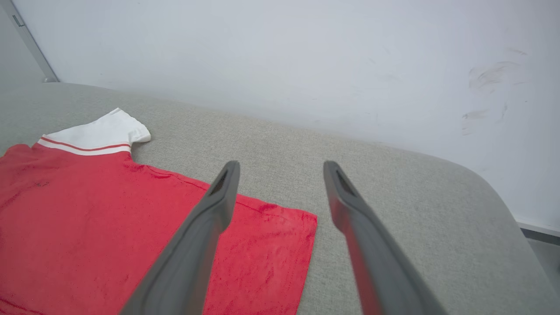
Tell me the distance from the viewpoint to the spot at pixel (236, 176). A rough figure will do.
Roughly 98 millimetres
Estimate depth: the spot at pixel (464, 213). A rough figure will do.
Roughly 293 millimetres
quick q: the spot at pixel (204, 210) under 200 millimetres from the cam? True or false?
True
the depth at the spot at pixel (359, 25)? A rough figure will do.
Roughly 434 millimetres
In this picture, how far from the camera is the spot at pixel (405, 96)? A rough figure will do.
Roughly 491 millimetres
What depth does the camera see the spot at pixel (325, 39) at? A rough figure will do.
Roughly 467 millimetres
